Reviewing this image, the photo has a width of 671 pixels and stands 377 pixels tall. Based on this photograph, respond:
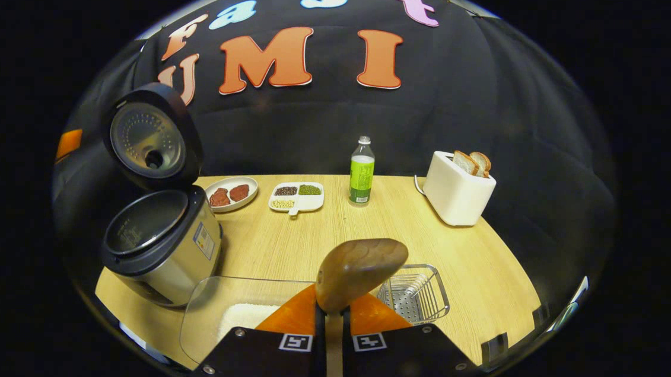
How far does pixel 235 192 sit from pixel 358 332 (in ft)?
1.991

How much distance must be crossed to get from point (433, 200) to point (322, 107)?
0.507 meters

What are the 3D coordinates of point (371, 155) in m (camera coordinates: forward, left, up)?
(0.469, -0.092, 0.095)

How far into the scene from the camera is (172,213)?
0.219m

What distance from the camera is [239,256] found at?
34.2cm

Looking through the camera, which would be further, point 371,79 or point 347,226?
point 371,79

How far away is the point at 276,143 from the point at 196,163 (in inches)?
17.54

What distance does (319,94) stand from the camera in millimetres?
585

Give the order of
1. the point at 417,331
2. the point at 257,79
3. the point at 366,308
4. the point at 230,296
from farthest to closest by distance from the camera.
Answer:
the point at 257,79
the point at 230,296
the point at 366,308
the point at 417,331

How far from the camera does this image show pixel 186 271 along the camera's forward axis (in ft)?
0.616

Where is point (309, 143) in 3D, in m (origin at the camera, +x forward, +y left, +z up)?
(0.689, 0.095, 0.192)

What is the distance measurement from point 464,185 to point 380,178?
0.358 meters

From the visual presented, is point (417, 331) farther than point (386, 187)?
No

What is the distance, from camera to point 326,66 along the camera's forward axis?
0.519 meters

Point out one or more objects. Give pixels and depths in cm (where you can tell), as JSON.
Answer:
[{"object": "single wooden table", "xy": [483, 266], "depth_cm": 29.3}, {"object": "bottle", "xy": [361, 173], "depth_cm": 47.6}, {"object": "open rice cooker", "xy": [156, 242]}, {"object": "toaster", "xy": [456, 195], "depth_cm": 39.8}]

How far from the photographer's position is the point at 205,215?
0.904ft

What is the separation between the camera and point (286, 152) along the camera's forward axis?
705mm

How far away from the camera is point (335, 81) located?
0.556m
